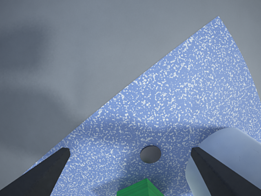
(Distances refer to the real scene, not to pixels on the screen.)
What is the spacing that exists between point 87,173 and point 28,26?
6.38 inches

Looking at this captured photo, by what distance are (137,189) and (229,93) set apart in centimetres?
12.9

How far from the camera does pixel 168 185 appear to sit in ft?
0.444

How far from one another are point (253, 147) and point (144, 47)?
120mm

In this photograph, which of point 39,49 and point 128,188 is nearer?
point 39,49

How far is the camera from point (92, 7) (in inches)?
4.01

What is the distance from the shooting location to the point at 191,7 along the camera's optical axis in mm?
100

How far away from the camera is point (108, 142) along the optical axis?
0.410ft

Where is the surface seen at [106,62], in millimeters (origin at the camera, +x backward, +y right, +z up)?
(-111, -19, 28)

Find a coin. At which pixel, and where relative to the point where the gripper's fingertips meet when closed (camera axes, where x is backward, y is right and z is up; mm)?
[150,154], offset (-25, 19, -11)

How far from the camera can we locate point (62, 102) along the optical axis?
4.66 inches

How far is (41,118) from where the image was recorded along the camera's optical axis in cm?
12.2

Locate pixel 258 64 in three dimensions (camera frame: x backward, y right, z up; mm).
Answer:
(-108, 137, 35)

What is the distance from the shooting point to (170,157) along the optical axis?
0.127 meters

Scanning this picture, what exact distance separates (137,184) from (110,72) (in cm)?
11.3

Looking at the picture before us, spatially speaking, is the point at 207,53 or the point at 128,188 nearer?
the point at 207,53

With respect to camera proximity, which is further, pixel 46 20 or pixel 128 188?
pixel 128 188

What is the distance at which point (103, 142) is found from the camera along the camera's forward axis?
125 mm
